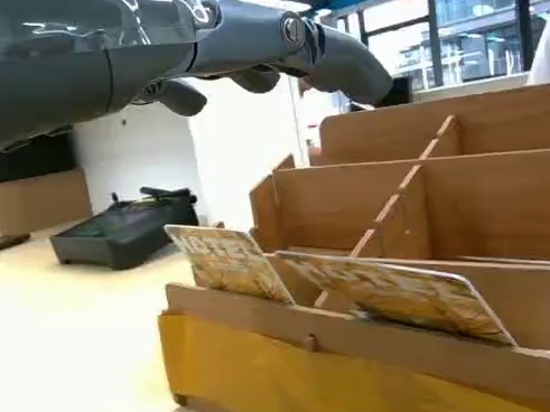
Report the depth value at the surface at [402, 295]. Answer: Roughly 13.3 cm
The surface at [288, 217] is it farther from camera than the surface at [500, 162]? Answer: Yes
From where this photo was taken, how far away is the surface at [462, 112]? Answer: Roughly 27.3 cm
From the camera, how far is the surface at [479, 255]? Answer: Roughly 23.9 cm
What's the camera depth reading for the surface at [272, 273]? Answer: Roughly 18.4 cm
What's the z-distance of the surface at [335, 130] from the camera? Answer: Roughly 32.9 cm
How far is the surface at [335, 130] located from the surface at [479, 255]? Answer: Roughly 13.3 cm
